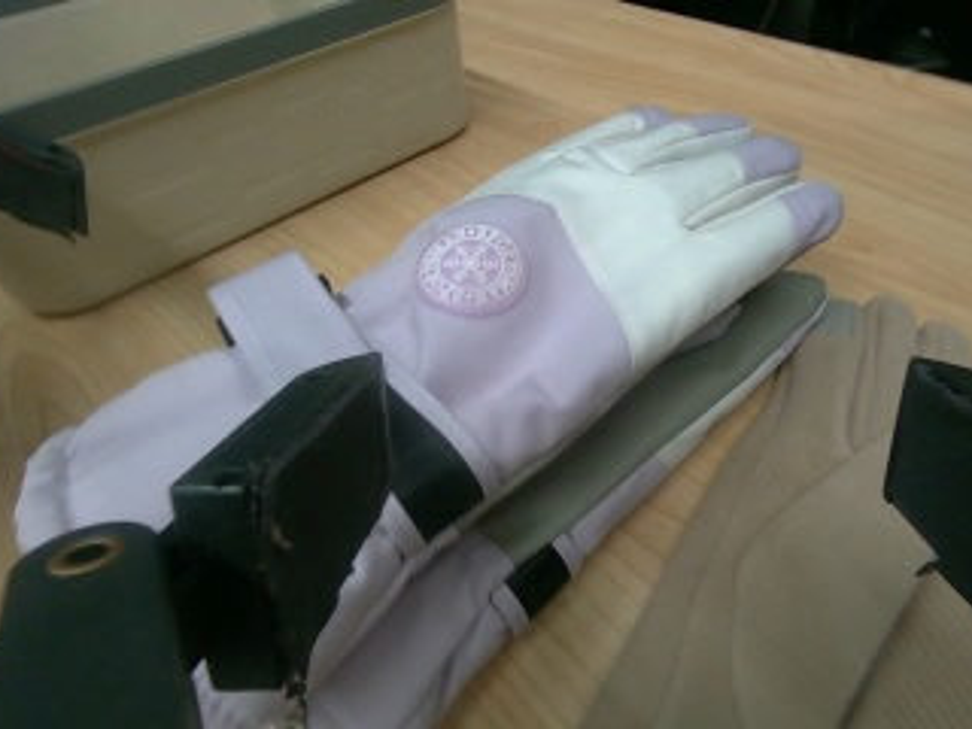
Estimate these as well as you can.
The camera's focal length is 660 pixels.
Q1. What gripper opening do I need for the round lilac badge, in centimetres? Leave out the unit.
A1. 2.7

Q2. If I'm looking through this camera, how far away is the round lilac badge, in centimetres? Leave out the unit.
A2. 17.3

